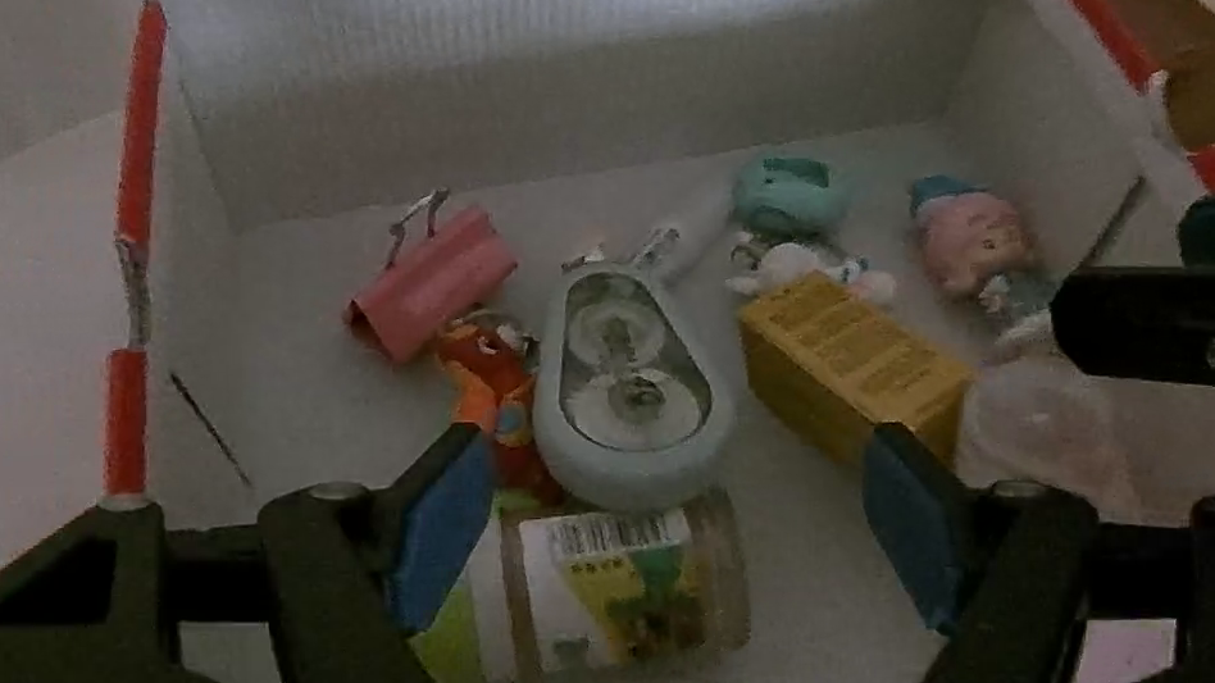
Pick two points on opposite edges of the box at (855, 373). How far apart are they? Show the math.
True size ≈ 4.3 cm
Opposite edges: (811, 441), (893, 317)
Apparent size = √((893 − 811)² + (441 − 317)²) = 149 px
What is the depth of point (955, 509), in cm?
9.9
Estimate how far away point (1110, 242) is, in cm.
27.3
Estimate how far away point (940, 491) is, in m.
0.105
